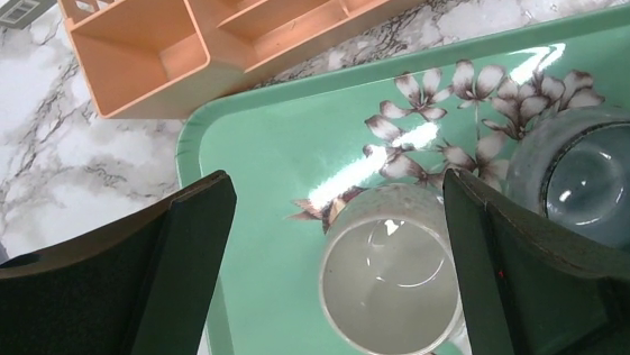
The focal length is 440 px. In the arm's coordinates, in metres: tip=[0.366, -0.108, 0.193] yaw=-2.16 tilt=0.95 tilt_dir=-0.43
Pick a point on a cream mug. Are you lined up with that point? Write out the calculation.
Cream mug: pixel (389, 276)
Where the gripper would land, going straight down: (397, 163)
Gap right in the image ≈ -0.006 m
Gap up in the image ≈ -0.081 m
Image right, in the arm's axes = (cos(yaw), sin(yaw)) = (cos(-2.16), sin(-2.16)) = (-0.556, -0.831)
Image up, in the arm's axes = (-sin(yaw), cos(yaw)) = (0.831, -0.556)
Move = gap right · image right + gap up · image up = -0.006 · (-0.556, -0.831) + (-0.081) · (0.831, -0.556) = (-0.064, 0.050) m
Target = tip + move = (0.366, -0.108) + (-0.064, 0.050) = (0.302, -0.058) m
Length of the move = √((-0.064)² + 0.050²) = 0.081 m
Lined up (within 0.02 m)? 0.081 ≥ 0.02, so no
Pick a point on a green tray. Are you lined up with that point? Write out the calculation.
Green tray: pixel (301, 146)
Where the gripper would land, going straight down: (397, 163)
Gap right in the image ≈ -0.072 m
Gap up in the image ≈ 0.013 m
Image right, in the arm's axes = (cos(yaw), sin(yaw)) = (cos(-2.16), sin(-2.16)) = (-0.556, -0.831)
Image up, in the arm's axes = (-sin(yaw), cos(yaw)) = (0.831, -0.556)
Move = gap right · image right + gap up · image up = -0.072 · (-0.556, -0.831) + 0.013 · (0.831, -0.556) = (0.051, 0.053) m
Target = tip + move = (0.366, -0.108) + (0.051, 0.053) = (0.417, -0.055) m
Length of the move = √(0.051² + 0.053²) = 0.074 m
Lined up (within 0.02 m)? 0.074 ≥ 0.02, so no
